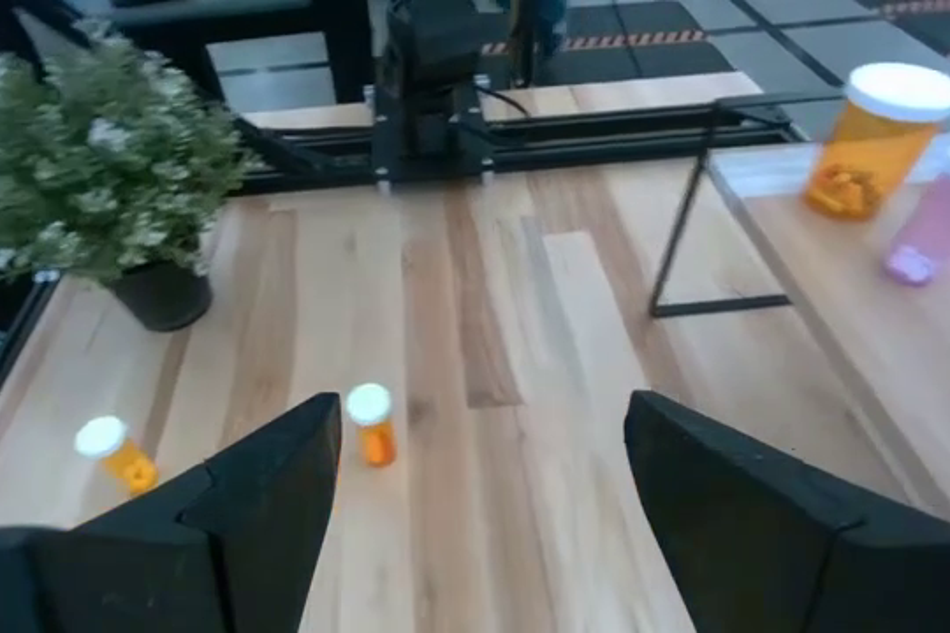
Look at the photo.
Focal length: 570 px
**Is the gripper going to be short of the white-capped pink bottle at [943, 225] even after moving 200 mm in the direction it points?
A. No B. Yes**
A. No

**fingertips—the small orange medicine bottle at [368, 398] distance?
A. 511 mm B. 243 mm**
B. 243 mm

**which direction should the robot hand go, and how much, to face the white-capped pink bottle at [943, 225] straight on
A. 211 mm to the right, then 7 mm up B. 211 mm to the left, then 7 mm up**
A. 211 mm to the right, then 7 mm up

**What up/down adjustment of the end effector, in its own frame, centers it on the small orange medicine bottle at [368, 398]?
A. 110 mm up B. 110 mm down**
B. 110 mm down

